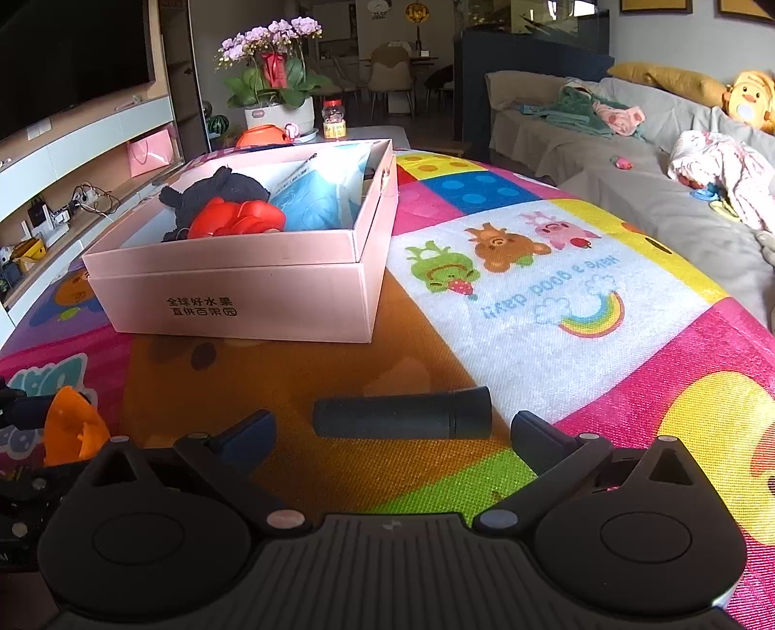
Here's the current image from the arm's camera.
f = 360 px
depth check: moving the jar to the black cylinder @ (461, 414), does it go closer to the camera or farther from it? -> Closer.
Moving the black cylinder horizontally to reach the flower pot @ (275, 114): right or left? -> Left.
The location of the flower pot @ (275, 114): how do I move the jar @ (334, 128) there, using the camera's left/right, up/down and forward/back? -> 18.8 cm to the left, 1.4 cm up and 10.6 cm back.
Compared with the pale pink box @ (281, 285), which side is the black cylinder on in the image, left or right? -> Right.
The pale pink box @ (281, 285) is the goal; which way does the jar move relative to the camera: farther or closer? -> Closer.
